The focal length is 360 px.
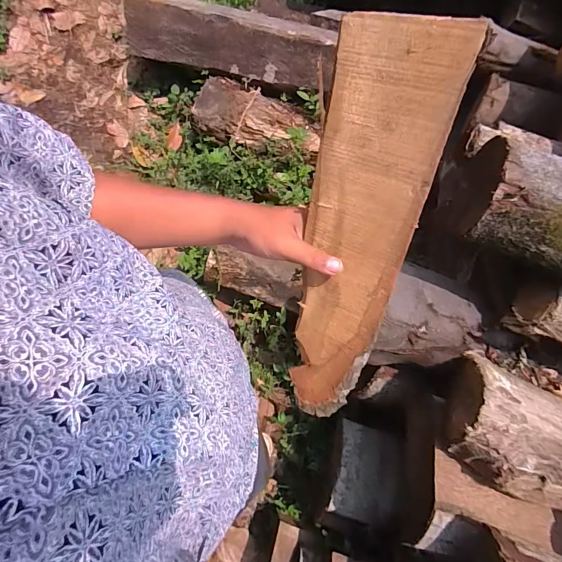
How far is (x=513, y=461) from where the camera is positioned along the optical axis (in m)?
0.601

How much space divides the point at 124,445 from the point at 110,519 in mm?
37

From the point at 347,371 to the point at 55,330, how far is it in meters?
0.339

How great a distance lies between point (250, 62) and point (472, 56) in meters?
1.186

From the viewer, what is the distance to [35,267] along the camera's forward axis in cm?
22.0

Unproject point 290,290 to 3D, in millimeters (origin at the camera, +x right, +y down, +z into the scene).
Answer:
(26, 23, 1177)

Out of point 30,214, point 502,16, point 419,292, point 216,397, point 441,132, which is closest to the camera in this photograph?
point 30,214

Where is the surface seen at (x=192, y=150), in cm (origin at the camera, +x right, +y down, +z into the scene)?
(-34.0, -50.4, 133.2)

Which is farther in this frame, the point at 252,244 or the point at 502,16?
the point at 502,16

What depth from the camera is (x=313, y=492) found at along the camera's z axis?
118.9 cm

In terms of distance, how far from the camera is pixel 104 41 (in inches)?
57.54

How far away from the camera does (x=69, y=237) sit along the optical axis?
239 millimetres

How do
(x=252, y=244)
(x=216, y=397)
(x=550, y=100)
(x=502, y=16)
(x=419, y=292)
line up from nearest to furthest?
1. (x=216, y=397)
2. (x=252, y=244)
3. (x=419, y=292)
4. (x=550, y=100)
5. (x=502, y=16)

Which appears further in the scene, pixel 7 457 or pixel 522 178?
pixel 522 178

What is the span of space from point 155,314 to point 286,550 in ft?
3.445

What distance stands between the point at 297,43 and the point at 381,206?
3.714 feet

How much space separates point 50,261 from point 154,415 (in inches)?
4.89

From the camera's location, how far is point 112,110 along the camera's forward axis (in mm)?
1439

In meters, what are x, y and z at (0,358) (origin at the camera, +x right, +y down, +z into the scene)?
(-0.134, 0.036, 0.173)

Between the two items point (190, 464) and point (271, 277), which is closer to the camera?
point (190, 464)

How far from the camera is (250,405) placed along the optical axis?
0.447 meters

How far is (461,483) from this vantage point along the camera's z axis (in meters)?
0.670

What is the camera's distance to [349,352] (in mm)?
443
